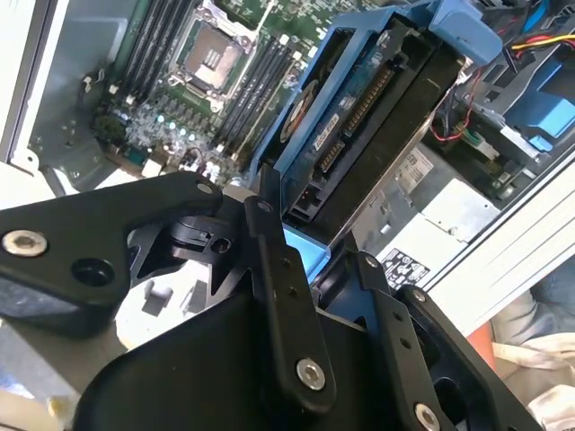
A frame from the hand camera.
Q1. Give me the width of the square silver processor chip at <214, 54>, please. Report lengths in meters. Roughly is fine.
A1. 0.05

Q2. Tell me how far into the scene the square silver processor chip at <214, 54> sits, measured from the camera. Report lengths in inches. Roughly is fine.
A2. 16

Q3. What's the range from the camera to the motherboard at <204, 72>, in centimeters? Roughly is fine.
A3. 41

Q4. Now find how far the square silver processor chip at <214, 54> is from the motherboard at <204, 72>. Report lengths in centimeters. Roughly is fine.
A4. 2

